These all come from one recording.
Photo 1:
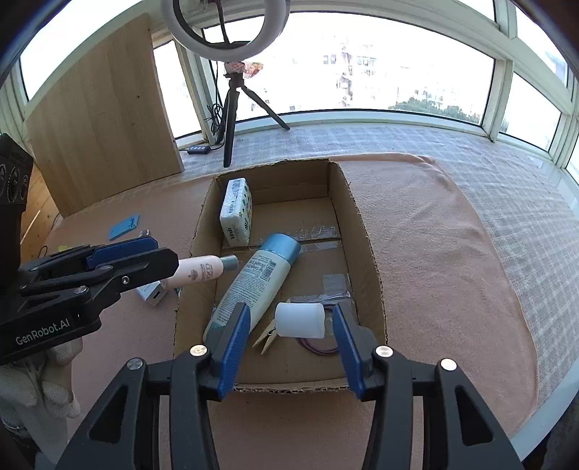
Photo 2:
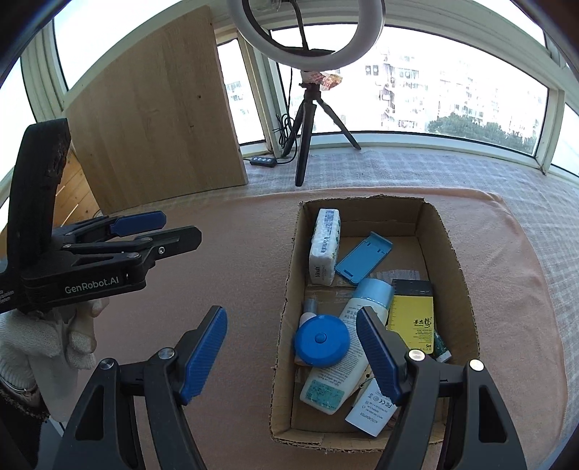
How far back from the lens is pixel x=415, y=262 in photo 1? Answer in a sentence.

Measured from the camera, pixel x=415, y=262 in photo 1 is 25 cm away.

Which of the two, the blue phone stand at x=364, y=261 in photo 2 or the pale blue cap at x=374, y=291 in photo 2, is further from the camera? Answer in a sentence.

Of the blue phone stand at x=364, y=261 in photo 2 and the pale blue cap at x=374, y=291 in photo 2, the more remote from the camera is the blue phone stand.

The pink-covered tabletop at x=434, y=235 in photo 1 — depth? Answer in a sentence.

The image puts the pink-covered tabletop at x=434, y=235 in photo 1 at a depth of 27 cm.

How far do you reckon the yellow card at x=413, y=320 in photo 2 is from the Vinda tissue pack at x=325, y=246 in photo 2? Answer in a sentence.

The distance separating the yellow card at x=413, y=320 in photo 2 and the Vinda tissue pack at x=325, y=246 in photo 2 is roughly 12 cm.

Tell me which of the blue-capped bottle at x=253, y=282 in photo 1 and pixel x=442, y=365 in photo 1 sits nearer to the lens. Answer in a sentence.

Between the blue-capped bottle at x=253, y=282 in photo 1 and pixel x=442, y=365 in photo 1, the one closer to the camera is pixel x=442, y=365 in photo 1.

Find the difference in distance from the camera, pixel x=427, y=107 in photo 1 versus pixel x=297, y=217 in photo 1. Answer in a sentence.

The additional distance from the camera to pixel x=427, y=107 in photo 1, beyond pixel x=297, y=217 in photo 1, is 17 cm.

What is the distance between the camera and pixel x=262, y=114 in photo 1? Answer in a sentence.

From the lens, pixel x=262, y=114 in photo 1 is about 51 cm away.

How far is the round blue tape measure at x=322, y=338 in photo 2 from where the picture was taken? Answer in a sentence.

The round blue tape measure at x=322, y=338 in photo 2 appears at a camera distance of 18 cm.

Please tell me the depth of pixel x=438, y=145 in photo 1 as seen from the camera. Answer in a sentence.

The distance from the camera to pixel x=438, y=145 in photo 1 comes out to 42 cm.

